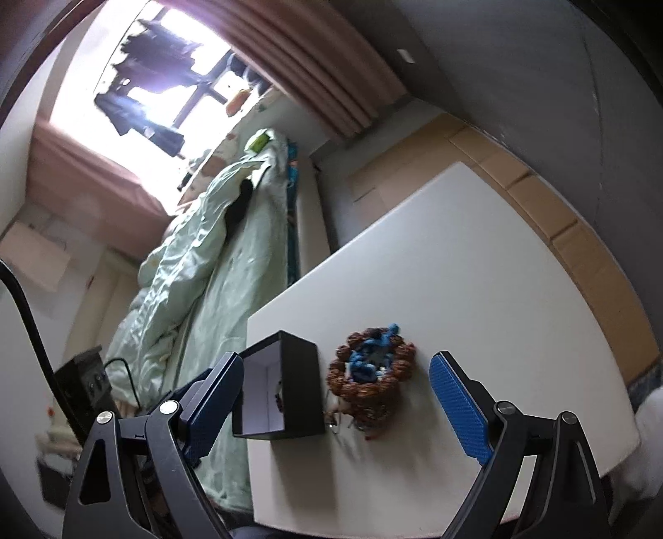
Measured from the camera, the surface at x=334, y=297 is 0.320 m away.
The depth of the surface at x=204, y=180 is 1.569 m.
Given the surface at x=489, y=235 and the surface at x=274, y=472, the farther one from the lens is the surface at x=274, y=472.
